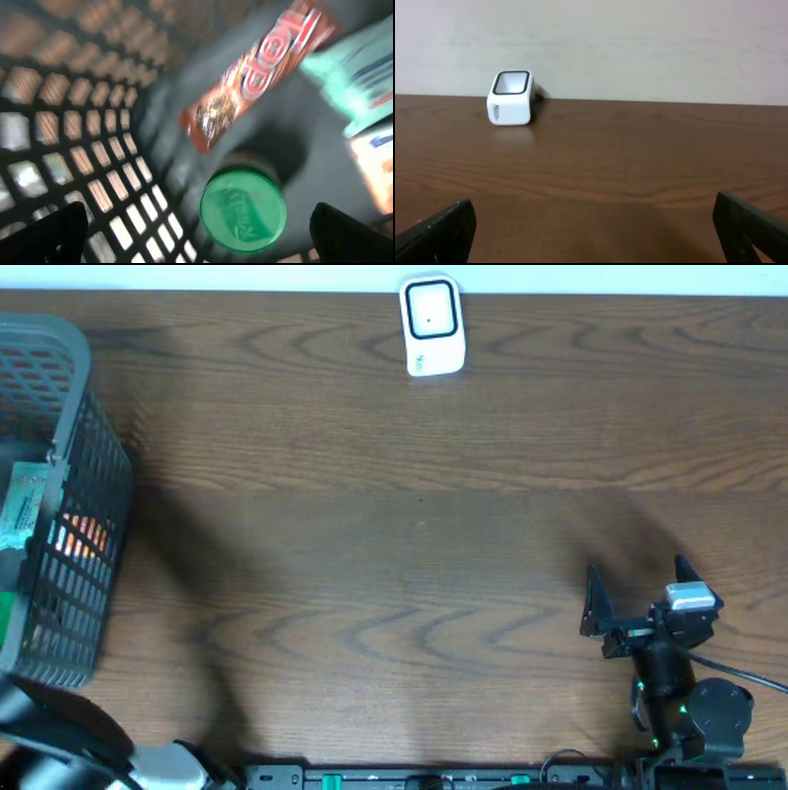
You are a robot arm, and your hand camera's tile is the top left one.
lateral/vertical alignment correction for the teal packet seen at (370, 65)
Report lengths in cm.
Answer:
right: 14.7 cm; up: 3.5 cm
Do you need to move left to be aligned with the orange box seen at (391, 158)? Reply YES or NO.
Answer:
NO
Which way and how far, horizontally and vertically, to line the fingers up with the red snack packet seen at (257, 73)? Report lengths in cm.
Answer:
right: 5.8 cm; up: 2.3 cm
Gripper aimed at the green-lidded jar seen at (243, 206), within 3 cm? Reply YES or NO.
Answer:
NO
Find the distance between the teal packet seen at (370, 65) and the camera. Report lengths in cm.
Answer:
19.8 cm
